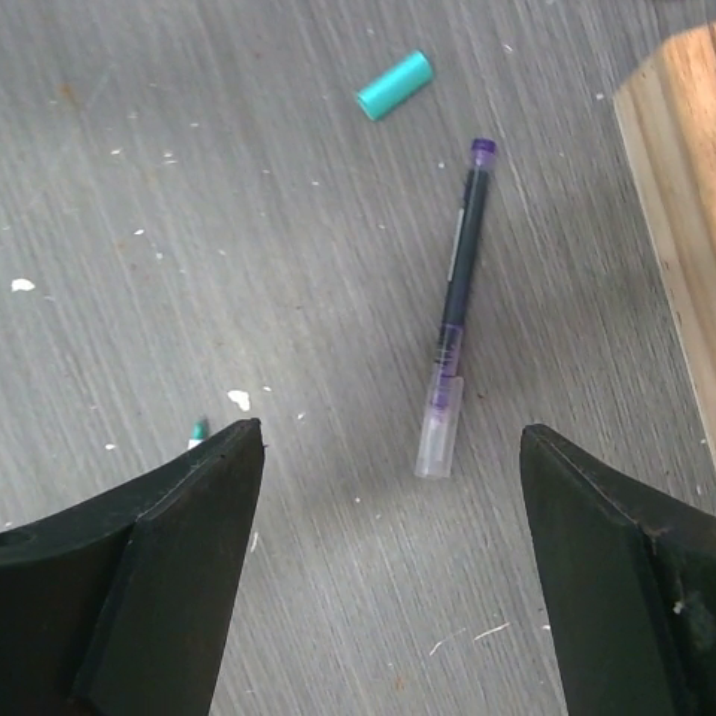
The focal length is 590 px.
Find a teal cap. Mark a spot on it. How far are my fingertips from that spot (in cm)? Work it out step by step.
Where the fingertips would meet: at (389, 435), depth ≈ 14.9 cm
Teal cap: at (391, 88), depth ≈ 23.1 cm
Forward = object depth - fingertip depth = 23.1 - 14.9 = 8.2 cm
Right of the fingertips ≈ 0.0 cm
Down from the fingertips ≈ -12.7 cm
Total distance = sqrt(forward^2 + right^2 + down^2) = sqrt(8.2^2 + 0.0^2 + (-12.7)^2) = 15.1 cm
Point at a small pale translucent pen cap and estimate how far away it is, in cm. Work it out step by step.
Location: (440, 421)
Edges: (431, 477), (447, 380)
Size in pixels = sqrt((447 - 431)^2 + (477 - 380)^2) = 98 px
Physical size ≈ 4.2 cm
Distance = focal length * physical size / size in pixels = 590 * 4.2 / 98 = 25.3 cm
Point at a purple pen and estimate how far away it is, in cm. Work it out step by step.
Location: (433, 463)
Edges: (431, 476), (487, 139)
Size in pixels = sqrt((487 - 431)^2 + (476 - 139)^2) = 342 px
Physical size ≈ 14.0 cm
Distance = focal length * physical size / size in pixels = 590 * 14.0 / 342 = 24.2 cm
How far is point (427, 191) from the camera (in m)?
0.244
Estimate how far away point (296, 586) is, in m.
0.264
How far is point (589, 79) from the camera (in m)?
0.238
